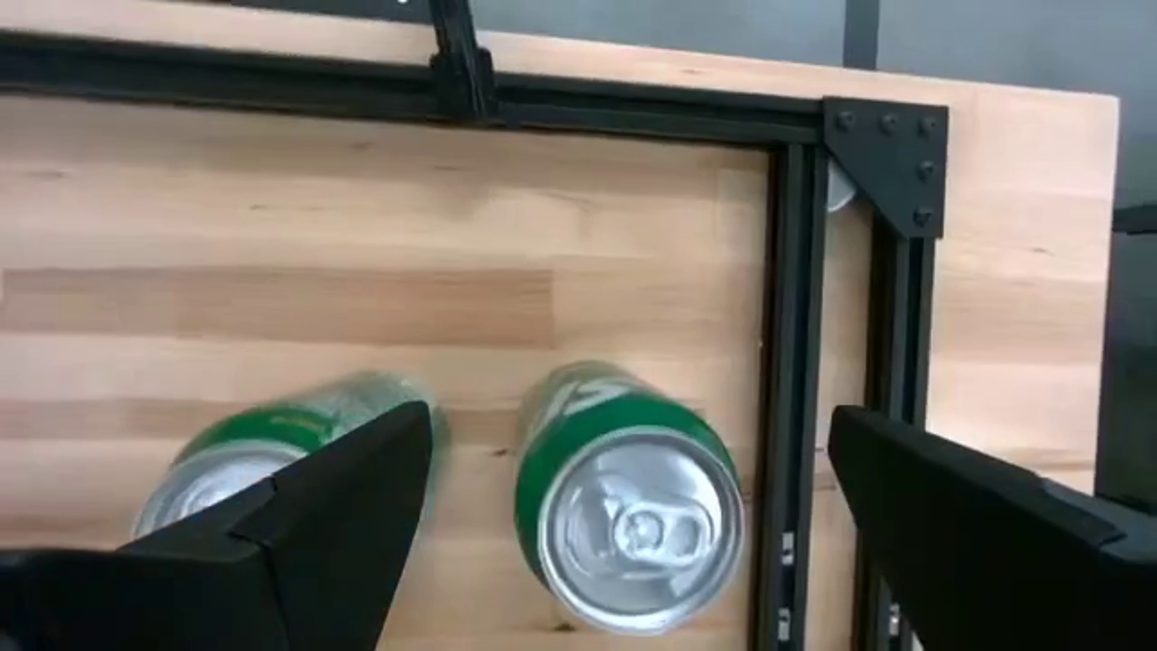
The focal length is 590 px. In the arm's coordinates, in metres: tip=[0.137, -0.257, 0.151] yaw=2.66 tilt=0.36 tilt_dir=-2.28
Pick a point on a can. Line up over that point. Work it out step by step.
Can: pixel (628, 500)
Where the gripper would land: (604, 382)
Error right in the picture ≈ 0.002 m
Error up in the picture ≈ -0.025 m
Picture right, in the arm's axes = (cos(yaw), sin(yaw)) = (cos(2.66), sin(2.66)) = (-0.886, 0.463)
Picture up, in the arm's axes = (-sin(yaw), cos(yaw)) = (-0.463, -0.886)
Move = error right × picture right + error up × picture up = 0.002 × (-0.886, 0.463) + (-0.025) × (-0.463, -0.886) = (0.010, 0.023) m
Target = tip + move = (0.137, -0.257) + (0.010, 0.023) = (0.147, -0.234) m
Distance to move = √(0.010² + 0.023²) = 0.025 m
Lined up already (within 0.02 m)? 0.025 ≥ 0.02, so no
